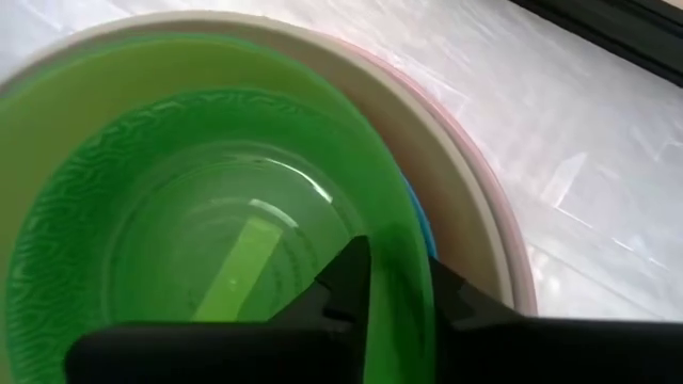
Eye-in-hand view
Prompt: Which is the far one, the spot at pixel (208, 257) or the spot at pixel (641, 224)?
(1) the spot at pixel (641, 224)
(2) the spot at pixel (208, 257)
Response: (1) the spot at pixel (641, 224)

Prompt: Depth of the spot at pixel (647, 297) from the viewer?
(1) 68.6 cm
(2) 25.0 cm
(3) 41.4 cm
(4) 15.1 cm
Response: (4) 15.1 cm

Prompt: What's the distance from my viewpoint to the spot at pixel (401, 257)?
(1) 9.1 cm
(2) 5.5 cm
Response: (1) 9.1 cm

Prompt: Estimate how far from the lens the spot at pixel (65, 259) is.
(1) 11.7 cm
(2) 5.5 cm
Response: (1) 11.7 cm

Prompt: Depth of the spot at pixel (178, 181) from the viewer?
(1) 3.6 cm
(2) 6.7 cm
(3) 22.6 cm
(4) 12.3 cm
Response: (4) 12.3 cm

